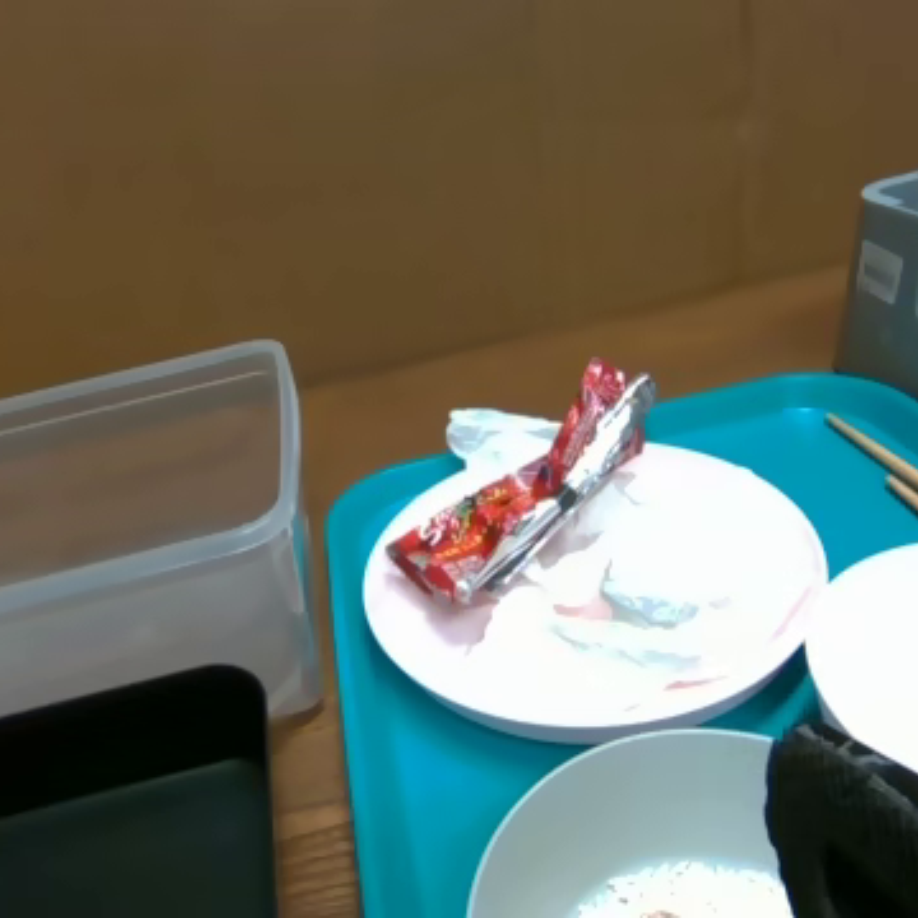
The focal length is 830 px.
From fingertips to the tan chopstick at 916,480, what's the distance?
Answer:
~14.7 inches.
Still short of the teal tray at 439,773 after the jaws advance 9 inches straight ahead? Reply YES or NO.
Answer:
NO.
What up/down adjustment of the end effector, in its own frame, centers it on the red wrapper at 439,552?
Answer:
Down: 4.7 inches.
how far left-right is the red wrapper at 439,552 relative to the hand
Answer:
Right: 1.0 inches.
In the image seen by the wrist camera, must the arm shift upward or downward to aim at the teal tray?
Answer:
Down.
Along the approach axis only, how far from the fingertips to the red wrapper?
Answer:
~9.1 inches.
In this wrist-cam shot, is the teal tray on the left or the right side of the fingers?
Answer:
Right.
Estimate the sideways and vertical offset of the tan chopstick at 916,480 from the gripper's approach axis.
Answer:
Right: 9.7 inches, then down: 4.0 inches.
